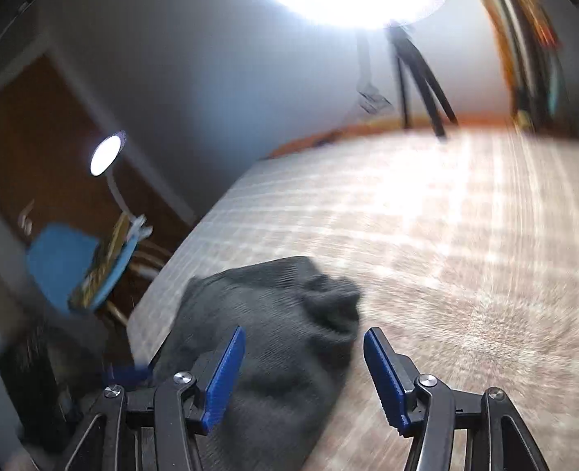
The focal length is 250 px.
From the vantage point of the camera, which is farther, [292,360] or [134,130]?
[134,130]

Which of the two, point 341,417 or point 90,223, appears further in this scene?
point 90,223

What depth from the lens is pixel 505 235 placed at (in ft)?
0.508

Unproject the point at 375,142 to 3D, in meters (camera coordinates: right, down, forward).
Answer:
(0.140, -0.158, 0.385)

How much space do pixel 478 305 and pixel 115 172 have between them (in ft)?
5.695

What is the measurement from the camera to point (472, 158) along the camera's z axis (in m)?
0.239

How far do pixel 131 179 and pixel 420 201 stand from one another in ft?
5.494

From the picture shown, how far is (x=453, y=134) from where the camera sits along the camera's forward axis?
0.960 feet

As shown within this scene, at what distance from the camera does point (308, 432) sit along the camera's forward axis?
12.7 centimetres

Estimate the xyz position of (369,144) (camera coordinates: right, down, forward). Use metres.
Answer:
(0.132, -0.155, 0.390)

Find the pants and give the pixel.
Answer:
(274,319)

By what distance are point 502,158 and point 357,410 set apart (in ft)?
1.017

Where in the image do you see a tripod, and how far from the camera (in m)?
[417, 74], 0.275 m

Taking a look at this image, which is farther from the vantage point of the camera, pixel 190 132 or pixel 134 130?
pixel 134 130

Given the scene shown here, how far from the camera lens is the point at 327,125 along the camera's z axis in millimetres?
529

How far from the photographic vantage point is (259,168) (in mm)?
599

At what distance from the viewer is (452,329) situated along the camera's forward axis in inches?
5.33

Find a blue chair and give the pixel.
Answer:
(61, 258)

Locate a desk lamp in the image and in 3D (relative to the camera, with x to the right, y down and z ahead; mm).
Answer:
(106, 156), at (-514, -239, 547)

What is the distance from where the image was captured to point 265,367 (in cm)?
14.9

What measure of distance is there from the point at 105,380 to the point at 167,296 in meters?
0.253
